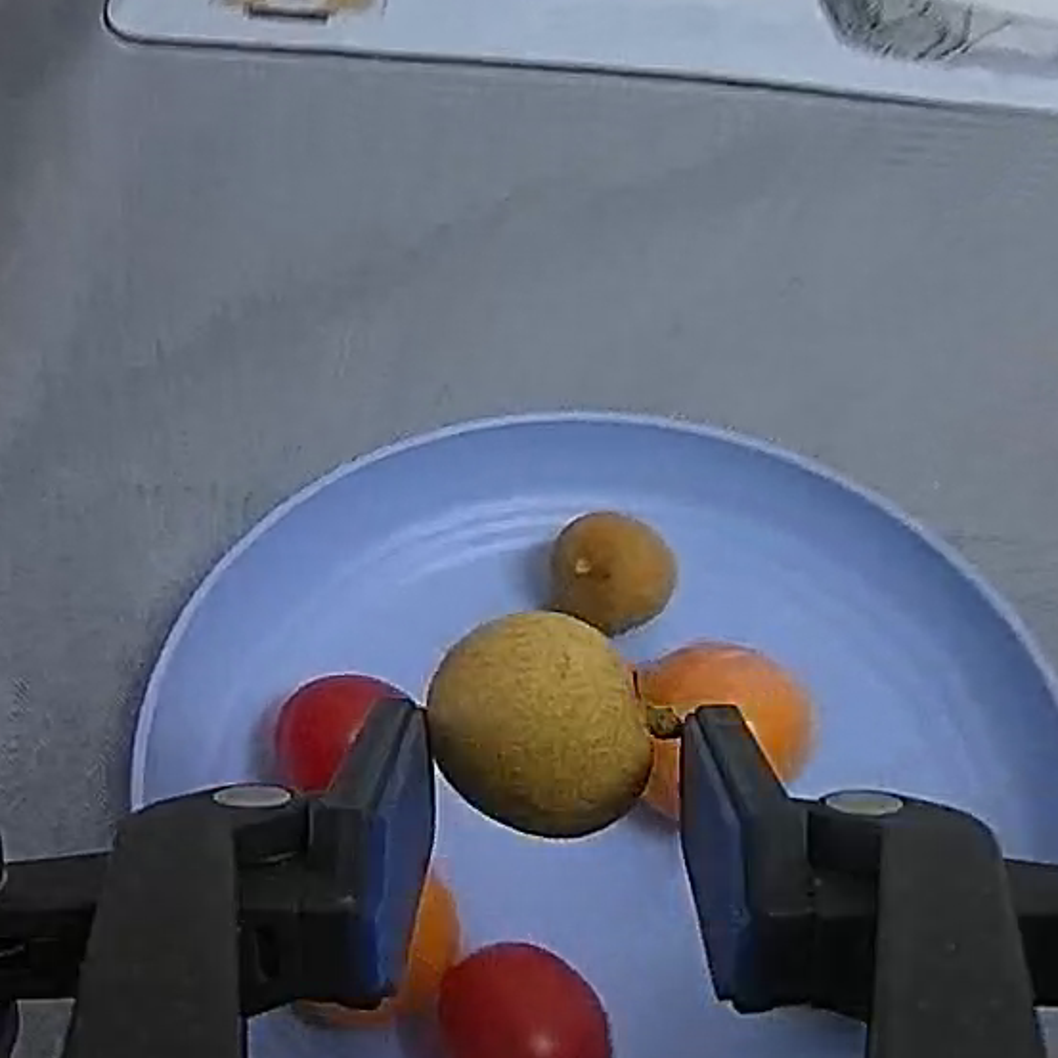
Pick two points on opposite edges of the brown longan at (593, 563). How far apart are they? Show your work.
True span ≈ 2.9 cm
Edge pixels: (551, 543), (670, 600)
Apparent span = √((670 − 551)² + (600 − 543)²) = 132 px
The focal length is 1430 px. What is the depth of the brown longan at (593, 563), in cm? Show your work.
Depth = focal length × true span / apparent span = 1430 × 2.9 / 132 = 31.4 cm
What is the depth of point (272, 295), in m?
0.40
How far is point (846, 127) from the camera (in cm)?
49.2
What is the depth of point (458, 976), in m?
0.24
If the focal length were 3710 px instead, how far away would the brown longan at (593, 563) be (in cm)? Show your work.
Depth = focal length × true span / apparent span = 3710 × 2.9 / 132 = 81.5 cm
